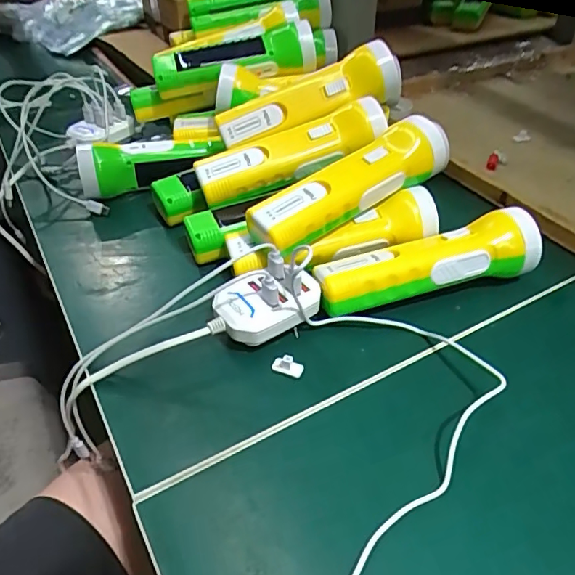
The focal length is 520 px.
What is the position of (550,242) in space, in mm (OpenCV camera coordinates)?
(222, -38, 439)

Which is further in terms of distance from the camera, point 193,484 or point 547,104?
point 547,104

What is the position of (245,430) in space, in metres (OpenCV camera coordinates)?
(-0.025, 0.086, 0.312)

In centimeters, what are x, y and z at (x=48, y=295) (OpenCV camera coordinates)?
(-49.5, 1.6, 107.4)

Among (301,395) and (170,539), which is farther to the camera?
(301,395)

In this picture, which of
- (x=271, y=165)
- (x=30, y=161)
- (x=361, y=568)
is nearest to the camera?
(x=361, y=568)

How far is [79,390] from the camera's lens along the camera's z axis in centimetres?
34.5

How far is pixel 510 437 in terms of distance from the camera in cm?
30.3

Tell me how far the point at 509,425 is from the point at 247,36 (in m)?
0.468

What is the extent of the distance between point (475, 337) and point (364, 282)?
0.289 feet

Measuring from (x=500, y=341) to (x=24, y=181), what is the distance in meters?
0.487

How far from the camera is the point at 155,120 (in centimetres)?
59.3

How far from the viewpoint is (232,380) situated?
0.344 m

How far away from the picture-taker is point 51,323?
1.133m

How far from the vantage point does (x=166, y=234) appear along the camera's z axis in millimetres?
471

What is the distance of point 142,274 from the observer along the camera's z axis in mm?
428

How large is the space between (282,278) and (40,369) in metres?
1.034

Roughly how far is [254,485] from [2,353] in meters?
1.073

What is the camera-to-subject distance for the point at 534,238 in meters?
0.391

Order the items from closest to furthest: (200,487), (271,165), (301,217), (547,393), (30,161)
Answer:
(200,487) < (547,393) < (301,217) < (271,165) < (30,161)

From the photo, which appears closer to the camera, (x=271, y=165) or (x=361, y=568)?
(x=361, y=568)

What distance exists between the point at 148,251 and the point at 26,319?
832mm

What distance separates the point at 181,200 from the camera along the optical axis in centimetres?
46.7
